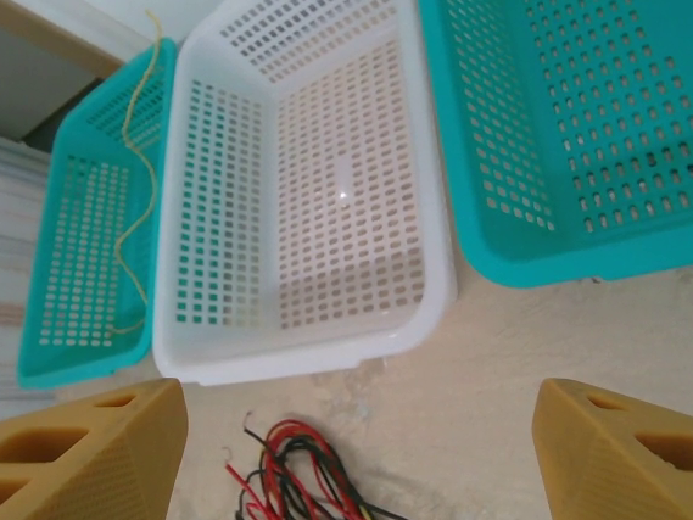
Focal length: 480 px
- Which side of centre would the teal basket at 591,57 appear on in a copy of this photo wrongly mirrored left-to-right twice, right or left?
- right
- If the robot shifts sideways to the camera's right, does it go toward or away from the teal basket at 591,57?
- toward
